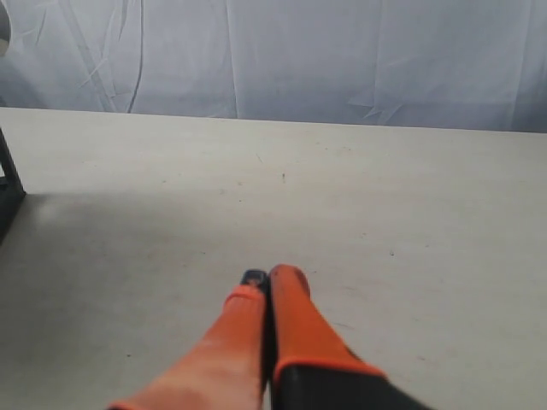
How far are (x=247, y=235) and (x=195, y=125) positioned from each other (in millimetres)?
302

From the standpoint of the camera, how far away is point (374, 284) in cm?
37.9

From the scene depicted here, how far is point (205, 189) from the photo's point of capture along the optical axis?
1.701 feet

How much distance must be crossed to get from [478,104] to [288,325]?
0.720 meters

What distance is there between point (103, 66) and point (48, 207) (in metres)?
0.414

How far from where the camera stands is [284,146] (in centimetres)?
61.5

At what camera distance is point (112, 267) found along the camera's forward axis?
0.402m

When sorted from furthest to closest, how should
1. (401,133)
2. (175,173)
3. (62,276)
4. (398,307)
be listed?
1. (401,133)
2. (175,173)
3. (62,276)
4. (398,307)

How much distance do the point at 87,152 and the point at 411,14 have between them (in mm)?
524

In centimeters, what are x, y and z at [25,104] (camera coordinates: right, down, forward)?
(-50.9, -17.1, 87.7)

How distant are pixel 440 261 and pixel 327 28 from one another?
43.9 cm

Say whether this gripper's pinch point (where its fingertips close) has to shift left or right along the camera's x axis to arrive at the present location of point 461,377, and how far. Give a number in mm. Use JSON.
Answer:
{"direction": "right", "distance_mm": 135}

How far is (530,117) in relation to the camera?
0.694 metres

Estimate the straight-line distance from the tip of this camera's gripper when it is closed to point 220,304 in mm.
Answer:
254

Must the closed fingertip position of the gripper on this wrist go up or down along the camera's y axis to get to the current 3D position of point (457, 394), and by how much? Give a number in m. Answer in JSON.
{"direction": "down", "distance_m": 0.110}

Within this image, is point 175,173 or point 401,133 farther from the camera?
point 401,133

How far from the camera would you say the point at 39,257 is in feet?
1.366

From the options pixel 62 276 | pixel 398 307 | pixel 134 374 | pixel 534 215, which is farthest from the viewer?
pixel 534 215

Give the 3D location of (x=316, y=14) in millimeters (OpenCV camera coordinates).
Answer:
(71, -276, 677)

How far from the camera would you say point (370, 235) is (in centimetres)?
43.7

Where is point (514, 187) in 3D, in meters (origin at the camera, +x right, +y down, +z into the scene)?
(0.292, 0.000, 0.512)

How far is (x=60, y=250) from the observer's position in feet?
1.393

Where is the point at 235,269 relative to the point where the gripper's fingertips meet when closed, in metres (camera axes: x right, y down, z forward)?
(-0.034, 0.045, 0.277)

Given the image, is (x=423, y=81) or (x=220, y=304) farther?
(x=423, y=81)

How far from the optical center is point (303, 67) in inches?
28.66

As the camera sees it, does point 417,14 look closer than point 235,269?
No

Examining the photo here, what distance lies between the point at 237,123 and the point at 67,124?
276 millimetres
